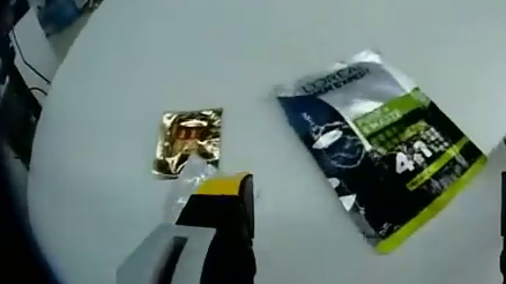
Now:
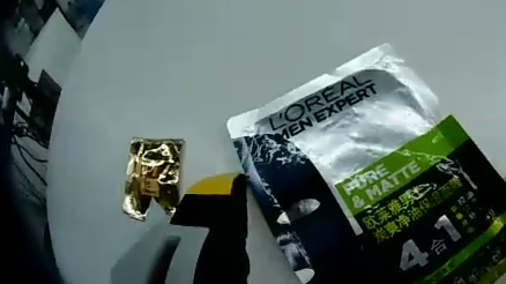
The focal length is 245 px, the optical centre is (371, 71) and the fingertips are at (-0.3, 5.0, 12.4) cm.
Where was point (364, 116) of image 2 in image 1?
[365, 85]
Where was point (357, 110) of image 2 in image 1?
[360, 82]
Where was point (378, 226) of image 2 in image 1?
[380, 145]
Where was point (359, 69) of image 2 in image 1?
[358, 61]
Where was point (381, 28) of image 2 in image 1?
[355, 37]
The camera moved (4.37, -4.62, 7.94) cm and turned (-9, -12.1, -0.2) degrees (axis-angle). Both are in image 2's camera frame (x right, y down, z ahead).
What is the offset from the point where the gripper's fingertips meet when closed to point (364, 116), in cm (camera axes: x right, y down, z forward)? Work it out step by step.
Match in image 1: (365, 85)
Lens distortion: small
Without the rotation = (365, 85) rotated by (9, 12.1, 0.2) degrees = (417, 46)
Disparity in y = 46 - 116 = -70 px
Pixels from centre = 46 - 71 = -25 px
Depth = (focal length · move down - pixels from centre · move ahead) / disparity = (245 · (-4.62) - (-25) · 7.94) / (-70) = (-1131.9 - (-198.5)) / (-70) = -933.4 / (-70) = 13.3 cm
Right of the camera = (x - centre x) · depth / focal length = (364 - 371) · 13.3 / 245 = -0.4 cm
Down from the camera = (y - centre y) · depth / focal length = (116 - 71) · 13.3 / 245 = 2.4 cm
From the fingertips = (right, down, depth) - fingertips = (-0.4, 2.4, 13.3) - (-0.3, 5.0, 12.4) = (-0.1, -2.6, 0.9) cm
Between the fingers? no
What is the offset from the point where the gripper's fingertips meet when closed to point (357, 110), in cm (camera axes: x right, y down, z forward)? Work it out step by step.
Match in image 1: (360, 82)
Lens distortion: small
Without the rotation = (360, 82) rotated by (9, 12.1, 0.2) degrees = (412, 43)
Disparity in y = 43 - 110 = -67 px
Pixels from centre = 43 - 71 = -28 px
Depth = (focal length · move down - pixels from centre · move ahead) / disparity = (245 · (-4.62) - (-28) · 7.94) / (-67) = (-1131.9 - (-222.32)) / (-67) = -909.58 / (-67) = 13.6 cm
Right of the camera = (x - centre x) · depth / focal length = (357 - 371) · 13.6 / 245 = -0.8 cm
Down from the camera = (y - centre y) · depth / focal length = (110 - 71) · 13.6 / 245 = 2.2 cm
From the fingertips = (right, down, depth) - fingertips = (-0.8, 2.2, 13.6) - (-0.3, 5.0, 12.4) = (-0.5, -2.8, 1.2) cm
Between the fingers? no
